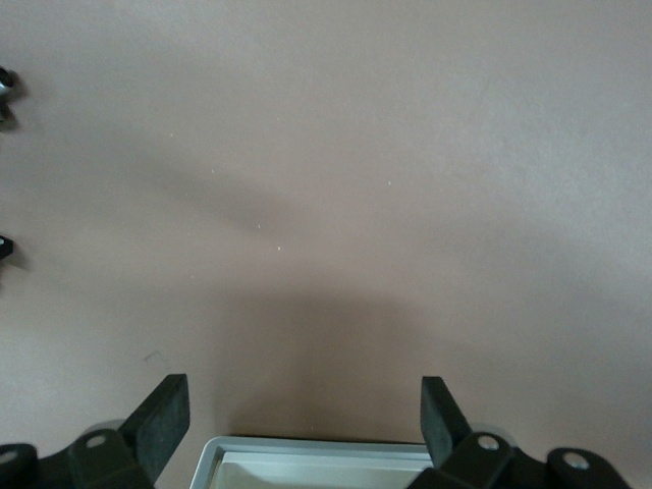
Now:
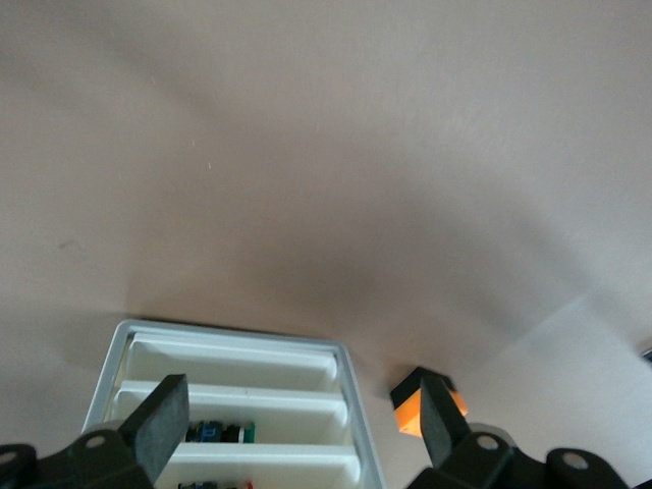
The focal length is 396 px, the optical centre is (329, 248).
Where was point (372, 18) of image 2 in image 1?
[425, 56]
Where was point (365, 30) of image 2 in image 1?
[419, 69]
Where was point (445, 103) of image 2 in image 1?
[536, 125]
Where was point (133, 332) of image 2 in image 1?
[223, 451]
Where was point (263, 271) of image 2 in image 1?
[356, 364]
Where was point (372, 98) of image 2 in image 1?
[444, 139]
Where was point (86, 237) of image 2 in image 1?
[167, 346]
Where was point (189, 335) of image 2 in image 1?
[283, 451]
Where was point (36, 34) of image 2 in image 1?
[112, 155]
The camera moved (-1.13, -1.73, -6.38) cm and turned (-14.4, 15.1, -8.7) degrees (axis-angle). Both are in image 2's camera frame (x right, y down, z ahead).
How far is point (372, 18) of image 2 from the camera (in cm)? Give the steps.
Same point in image 1: (425, 56)
Lens distortion: small
With the camera's turn undone = (425, 56) rotated by (14.4, -15.1, 8.7) degrees = (365, -63)
Shift in y = -63 - 18 = -81 px
Pixels from centre = -63 - 248 = -311 px
Depth = (focal length × move down - pixels from centre × move ahead) / shift = (396 × (-1.73) - (-311) × (-6.38)) / (-81) = (-685.08 - 1984.18) / (-81) = -2669.26 / (-81) = 33.0 cm
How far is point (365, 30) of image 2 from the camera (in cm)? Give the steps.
Same point in image 1: (419, 69)
Lens distortion: small
With the camera's turn undone = (419, 69) rotated by (14.4, -15.1, 8.7) degrees = (356, -49)
Shift in y = -49 - 30 = -79 px
Pixels from centre = -49 - 248 = -297 px
Depth = (focal length × move down - pixels from centre × move ahead) / shift = (396 × (-1.73) - (-297) × (-6.38)) / (-79) = (-685.08 - 1894.86) / (-79) = -2579.94 / (-79) = 32.7 cm
